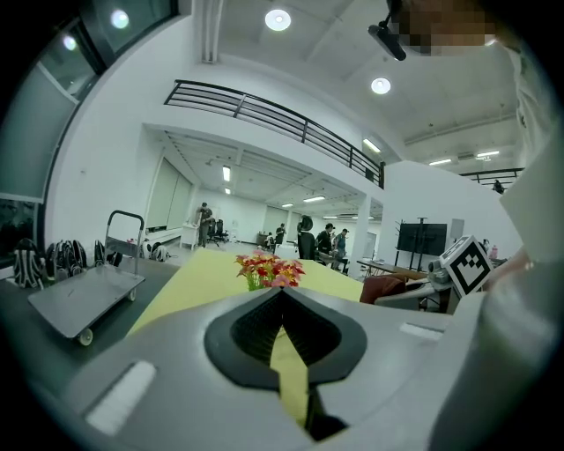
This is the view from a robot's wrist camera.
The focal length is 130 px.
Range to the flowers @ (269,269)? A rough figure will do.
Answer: Approximately 28cm.
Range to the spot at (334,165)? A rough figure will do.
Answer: Approximately 287cm.
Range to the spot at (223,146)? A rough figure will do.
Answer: Approximately 270cm.
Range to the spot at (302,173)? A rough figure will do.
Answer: Approximately 344cm.
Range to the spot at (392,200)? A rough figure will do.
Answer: Approximately 337cm.
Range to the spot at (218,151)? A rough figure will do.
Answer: Approximately 299cm.
